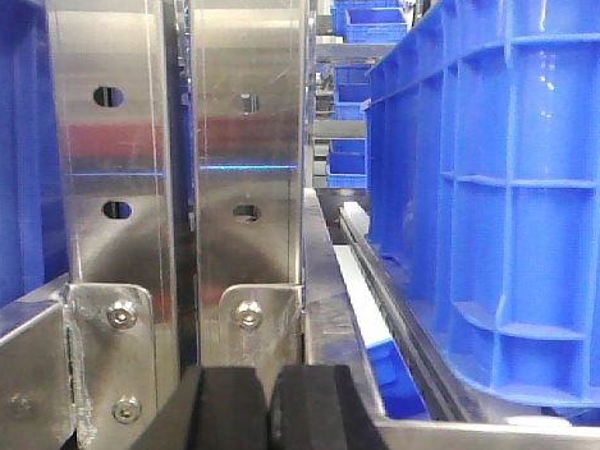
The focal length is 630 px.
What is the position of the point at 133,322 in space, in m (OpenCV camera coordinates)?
(-0.077, 0.046, 0.293)

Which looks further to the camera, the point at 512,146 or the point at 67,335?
the point at 67,335

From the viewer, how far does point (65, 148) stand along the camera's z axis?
27.8cm

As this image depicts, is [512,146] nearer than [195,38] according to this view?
Yes

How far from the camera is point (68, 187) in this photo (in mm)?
287

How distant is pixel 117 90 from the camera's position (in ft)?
0.88

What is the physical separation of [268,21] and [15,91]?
0.13m

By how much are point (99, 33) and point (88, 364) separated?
0.498 ft

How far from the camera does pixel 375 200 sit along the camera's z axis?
1.965ft

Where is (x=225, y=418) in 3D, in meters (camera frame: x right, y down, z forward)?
(-0.012, 0.030, 0.099)

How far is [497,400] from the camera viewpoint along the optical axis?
10.39 inches

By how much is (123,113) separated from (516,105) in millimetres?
157

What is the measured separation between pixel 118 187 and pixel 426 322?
172 mm

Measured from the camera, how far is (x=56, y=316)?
11.14 inches

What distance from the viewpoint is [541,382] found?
0.25 m

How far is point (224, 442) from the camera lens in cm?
9.3

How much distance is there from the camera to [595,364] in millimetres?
251

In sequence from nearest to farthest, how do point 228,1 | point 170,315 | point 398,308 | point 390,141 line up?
point 228,1 < point 170,315 < point 398,308 < point 390,141

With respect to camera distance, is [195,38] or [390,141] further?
[390,141]

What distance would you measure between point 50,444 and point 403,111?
29.1 centimetres

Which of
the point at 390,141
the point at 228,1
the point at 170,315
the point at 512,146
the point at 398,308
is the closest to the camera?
the point at 512,146

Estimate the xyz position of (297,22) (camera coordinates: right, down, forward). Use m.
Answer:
(-0.001, -0.085, 0.267)

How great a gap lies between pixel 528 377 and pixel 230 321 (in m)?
0.13
